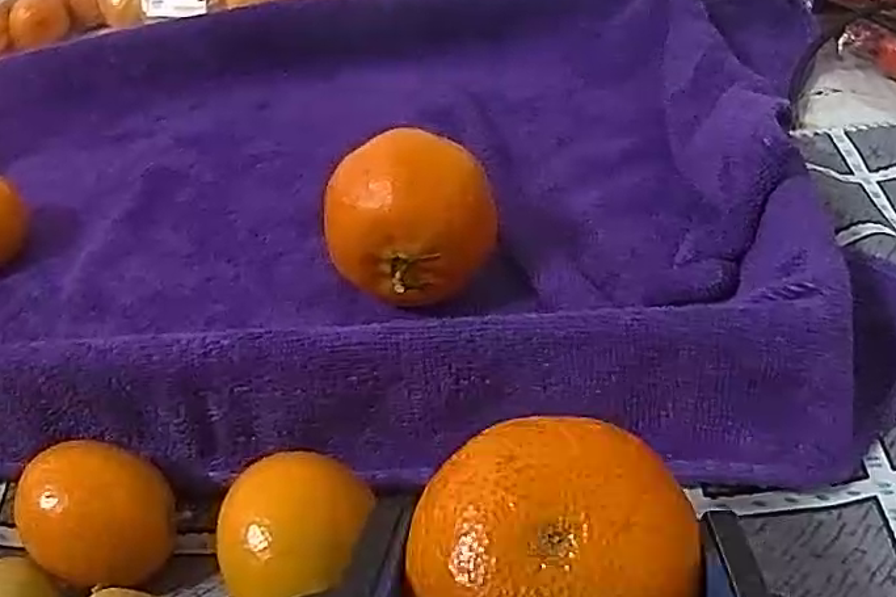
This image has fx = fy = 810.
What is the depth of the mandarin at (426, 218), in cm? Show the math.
True span: about 4.2 cm
Edges: (323, 218), (497, 218)
Span in pixels = 497 - 323 = 174 px
Depth = focal length * true span / span in pixels = 810 * 4.2 / 174 = 19.6 cm
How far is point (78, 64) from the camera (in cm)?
29.8
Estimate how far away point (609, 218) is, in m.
0.227
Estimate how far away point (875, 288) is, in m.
0.190
